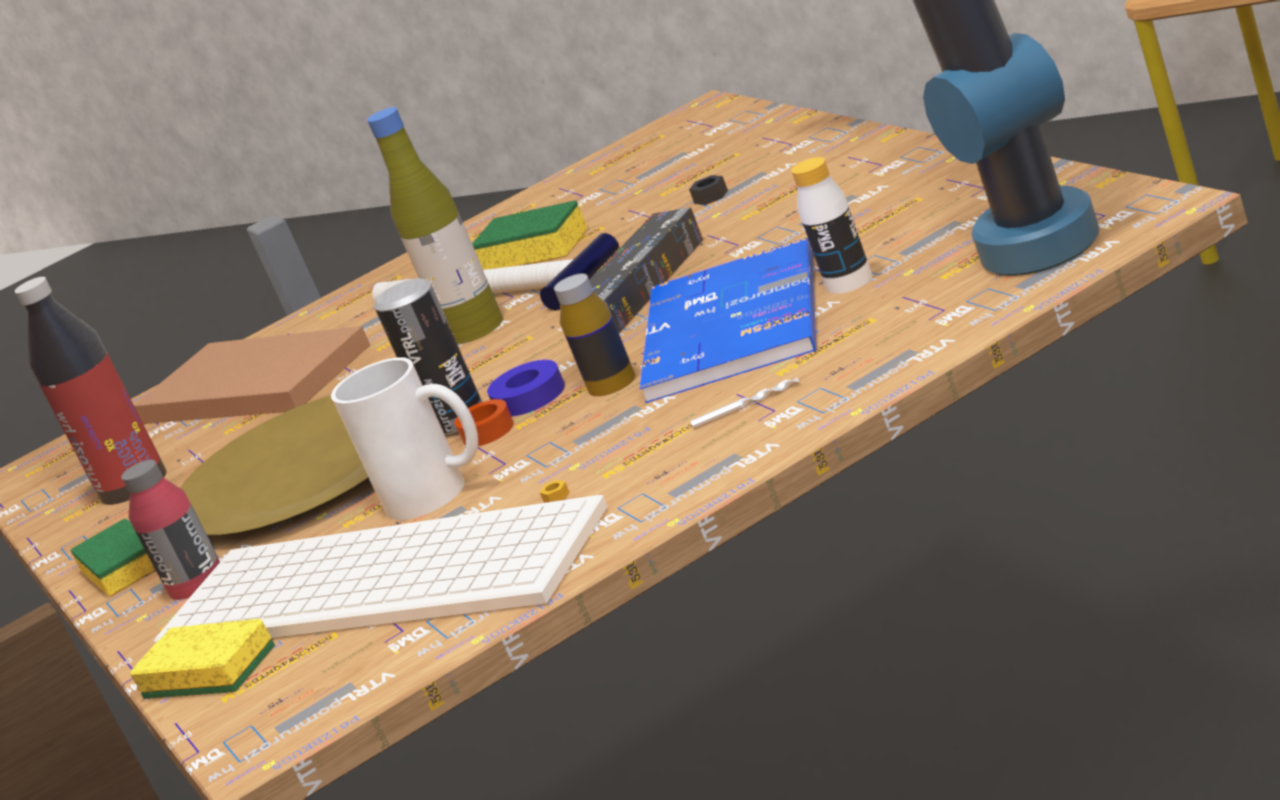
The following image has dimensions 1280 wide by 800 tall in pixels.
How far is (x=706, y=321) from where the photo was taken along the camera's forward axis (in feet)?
6.401

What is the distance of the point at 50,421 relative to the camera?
5085 mm

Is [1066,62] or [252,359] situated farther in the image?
[1066,62]

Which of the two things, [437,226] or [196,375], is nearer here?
[437,226]

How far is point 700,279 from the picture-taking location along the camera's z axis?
204.4 cm

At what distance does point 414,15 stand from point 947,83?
142.09 inches

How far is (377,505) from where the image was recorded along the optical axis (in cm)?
189.2

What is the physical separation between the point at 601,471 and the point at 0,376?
4045 mm

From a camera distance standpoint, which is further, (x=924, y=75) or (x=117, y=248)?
(x=117, y=248)

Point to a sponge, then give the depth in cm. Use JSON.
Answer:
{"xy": [202, 659], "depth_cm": 168.8}

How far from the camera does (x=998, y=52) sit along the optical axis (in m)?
1.781

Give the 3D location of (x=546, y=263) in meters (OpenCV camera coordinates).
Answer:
(-0.091, -0.133, 2.198)

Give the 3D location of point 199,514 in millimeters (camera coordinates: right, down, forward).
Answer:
(-389, 101, 1983)

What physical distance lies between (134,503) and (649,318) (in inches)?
18.90

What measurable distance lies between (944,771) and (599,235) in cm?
88.4

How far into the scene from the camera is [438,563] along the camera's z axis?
171.1 cm

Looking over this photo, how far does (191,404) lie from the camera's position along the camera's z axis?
2.229m

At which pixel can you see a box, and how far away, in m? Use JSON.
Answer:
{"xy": [646, 262], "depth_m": 2.085}

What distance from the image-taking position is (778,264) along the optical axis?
6.589 ft
